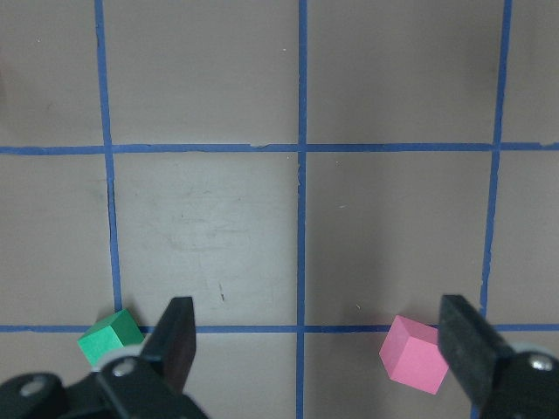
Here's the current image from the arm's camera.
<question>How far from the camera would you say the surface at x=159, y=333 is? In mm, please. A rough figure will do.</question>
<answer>About 118 mm.</answer>
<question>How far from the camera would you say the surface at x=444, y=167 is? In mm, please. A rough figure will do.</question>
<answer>About 503 mm.</answer>
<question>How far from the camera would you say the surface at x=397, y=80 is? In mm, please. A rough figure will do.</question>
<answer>About 487 mm.</answer>
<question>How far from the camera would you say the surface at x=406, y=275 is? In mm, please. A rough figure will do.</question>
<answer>About 525 mm.</answer>
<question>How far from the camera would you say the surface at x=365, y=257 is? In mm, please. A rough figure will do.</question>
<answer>About 521 mm.</answer>
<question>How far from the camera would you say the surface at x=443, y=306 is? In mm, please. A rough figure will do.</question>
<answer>About 141 mm.</answer>
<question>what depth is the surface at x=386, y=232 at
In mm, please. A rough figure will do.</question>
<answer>About 516 mm.</answer>
